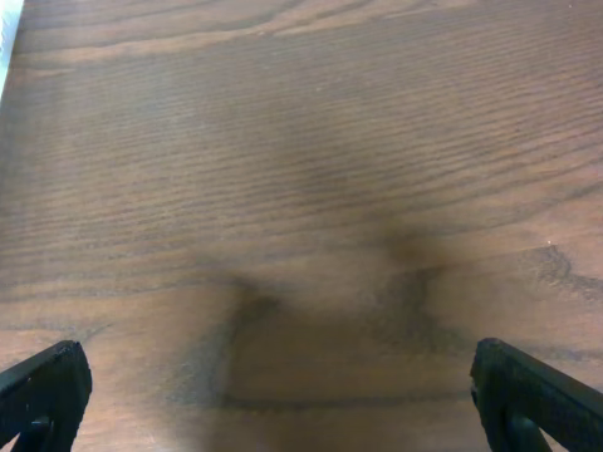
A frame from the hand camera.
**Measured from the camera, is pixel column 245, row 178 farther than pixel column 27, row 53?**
No.

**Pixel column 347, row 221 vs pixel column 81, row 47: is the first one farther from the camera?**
No.

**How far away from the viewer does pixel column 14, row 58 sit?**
0.272 m.

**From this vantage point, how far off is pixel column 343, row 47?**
0.269 m.

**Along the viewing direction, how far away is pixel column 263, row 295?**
0.191 m.

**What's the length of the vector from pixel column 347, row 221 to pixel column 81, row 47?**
0.228 m.

